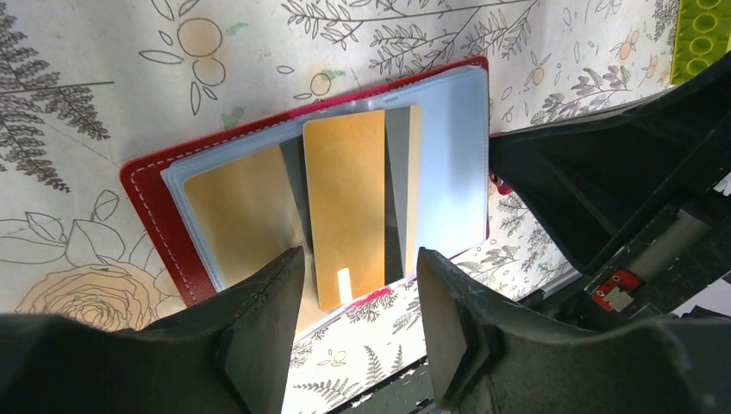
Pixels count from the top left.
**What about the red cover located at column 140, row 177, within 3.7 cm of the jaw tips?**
no

